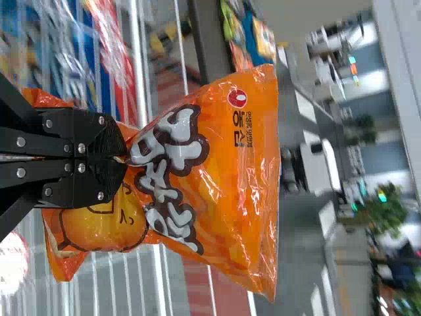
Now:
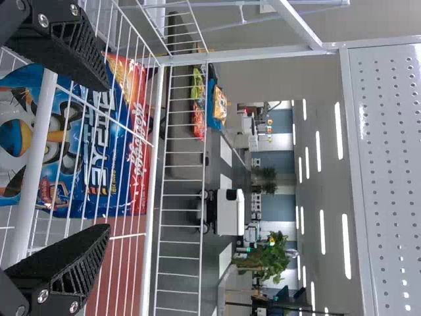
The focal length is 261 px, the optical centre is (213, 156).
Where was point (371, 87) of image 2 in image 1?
out of view
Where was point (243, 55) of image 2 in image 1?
out of view
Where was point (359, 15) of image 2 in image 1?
out of view
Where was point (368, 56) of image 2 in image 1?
out of view
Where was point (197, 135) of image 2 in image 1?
hidden
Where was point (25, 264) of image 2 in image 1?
on the gripper
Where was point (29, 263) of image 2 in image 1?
on the gripper
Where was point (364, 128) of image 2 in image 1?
out of view
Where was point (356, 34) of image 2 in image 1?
out of view
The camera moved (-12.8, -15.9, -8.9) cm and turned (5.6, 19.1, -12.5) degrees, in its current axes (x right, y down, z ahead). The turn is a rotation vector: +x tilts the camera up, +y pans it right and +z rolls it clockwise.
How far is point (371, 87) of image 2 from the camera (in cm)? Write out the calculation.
Same point in image 1: out of view, so can't triangulate
Depth by eye ≈ 43.6 cm
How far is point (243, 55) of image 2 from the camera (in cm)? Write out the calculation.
Same point in image 1: out of view, so can't triangulate
Depth by eye ≈ 50.0 cm
